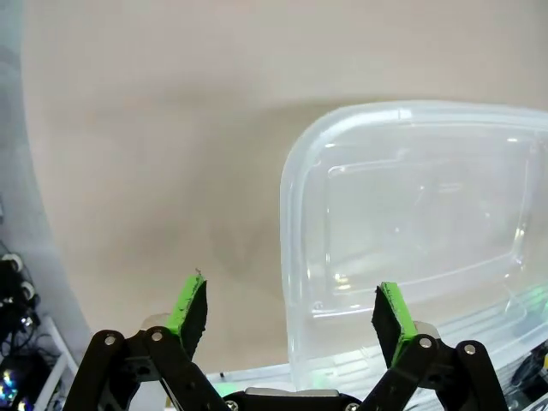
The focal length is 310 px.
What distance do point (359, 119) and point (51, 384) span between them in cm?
168.1

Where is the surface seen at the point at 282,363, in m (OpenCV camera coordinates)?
(0.008, 0.154, 0.286)

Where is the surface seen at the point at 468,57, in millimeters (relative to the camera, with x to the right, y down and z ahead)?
(171, -133, 211)

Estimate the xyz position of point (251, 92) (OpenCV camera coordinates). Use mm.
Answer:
(-16, -82, 206)

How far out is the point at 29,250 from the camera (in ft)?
3.46

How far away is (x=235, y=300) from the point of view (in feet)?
0.84

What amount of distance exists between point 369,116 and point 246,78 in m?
0.10

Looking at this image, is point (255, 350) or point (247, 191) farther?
point (255, 350)

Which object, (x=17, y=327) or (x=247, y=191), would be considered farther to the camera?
(x=17, y=327)

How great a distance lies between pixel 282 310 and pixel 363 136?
0.16m

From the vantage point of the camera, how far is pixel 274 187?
0.23 m

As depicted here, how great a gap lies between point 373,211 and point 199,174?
0.458 feet

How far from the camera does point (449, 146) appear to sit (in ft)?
0.77

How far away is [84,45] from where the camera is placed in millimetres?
178

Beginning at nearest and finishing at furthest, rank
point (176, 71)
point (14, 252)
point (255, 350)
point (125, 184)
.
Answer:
point (176, 71), point (125, 184), point (255, 350), point (14, 252)

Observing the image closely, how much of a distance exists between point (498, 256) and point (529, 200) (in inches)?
2.91

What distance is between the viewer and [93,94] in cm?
19.1

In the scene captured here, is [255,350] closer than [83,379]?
No

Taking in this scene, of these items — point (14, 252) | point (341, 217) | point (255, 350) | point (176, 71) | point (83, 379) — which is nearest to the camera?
point (83, 379)

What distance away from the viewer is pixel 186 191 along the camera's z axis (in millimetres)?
222

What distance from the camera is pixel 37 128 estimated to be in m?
0.19

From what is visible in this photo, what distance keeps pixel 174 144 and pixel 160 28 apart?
8.6cm

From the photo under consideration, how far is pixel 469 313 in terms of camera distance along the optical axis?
11.91 inches
